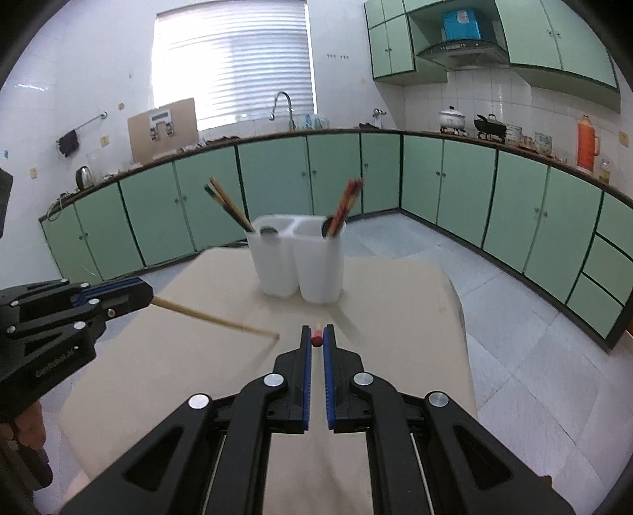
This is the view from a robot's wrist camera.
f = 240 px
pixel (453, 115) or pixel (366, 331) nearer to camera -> pixel (366, 331)
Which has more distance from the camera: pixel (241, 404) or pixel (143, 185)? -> pixel (143, 185)
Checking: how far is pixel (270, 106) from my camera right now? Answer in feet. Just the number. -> 5.7
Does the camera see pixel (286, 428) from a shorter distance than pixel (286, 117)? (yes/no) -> yes
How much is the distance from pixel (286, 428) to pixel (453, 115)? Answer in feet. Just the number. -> 6.9
